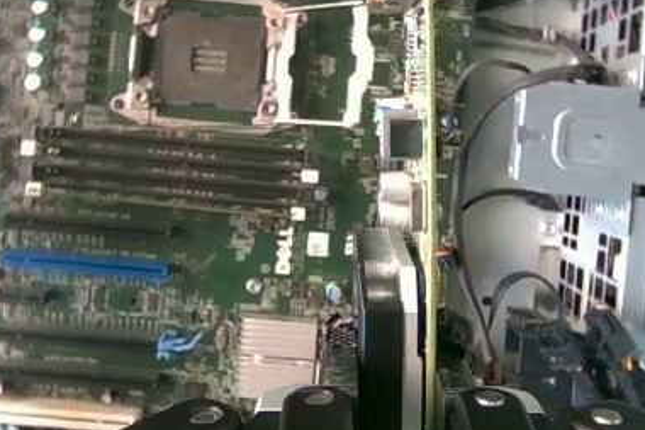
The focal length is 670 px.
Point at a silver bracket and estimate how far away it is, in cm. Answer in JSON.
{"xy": [588, 140], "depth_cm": 29.3}
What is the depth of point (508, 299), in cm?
37.8
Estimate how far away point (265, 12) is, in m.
0.367
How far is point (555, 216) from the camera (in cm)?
38.5
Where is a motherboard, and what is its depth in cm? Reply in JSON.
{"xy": [180, 113], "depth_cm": 36.6}
